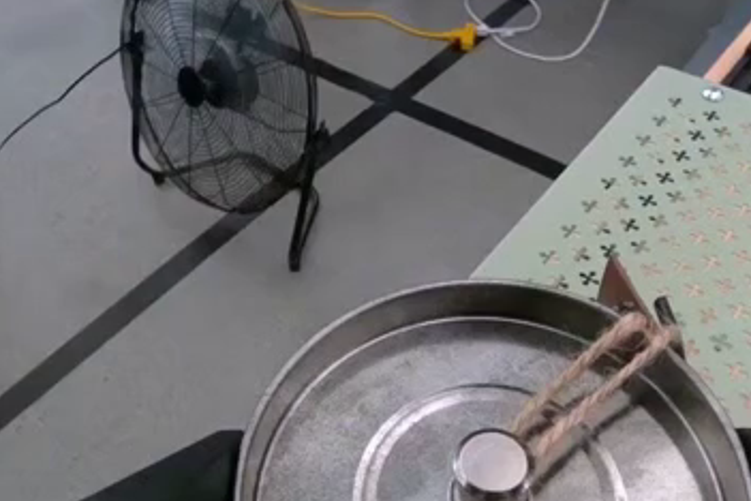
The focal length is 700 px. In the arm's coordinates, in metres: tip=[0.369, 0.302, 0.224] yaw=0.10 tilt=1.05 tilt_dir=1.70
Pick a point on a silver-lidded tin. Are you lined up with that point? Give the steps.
Silver-lidded tin: at (488, 489)
Spot straight below the gripper: (495, 468)
Error right in the image: about -0.002 m
Error up in the image: about -0.009 m
Image right, in the arm's axes = (cos(yaw), sin(yaw)) = (cos(0.10), sin(0.10)) = (0.995, 0.100)
Image up, in the arm's axes = (-sin(yaw), cos(yaw)) = (-0.100, 0.995)
Move = error right * image right + error up * image up = -0.002 * (0.995, 0.100) + (-0.009) * (-0.100, 0.995) = (-0.001, -0.009) m
Goal = tip + move = (0.369, 0.302) + (-0.001, -0.009) = (0.368, 0.293) m
Distance to move = sqrt((-0.001)^2 + (-0.009)^2) = 0.009 m
Lined up (within 0.02 m)? 0.009 < 0.02, so yes
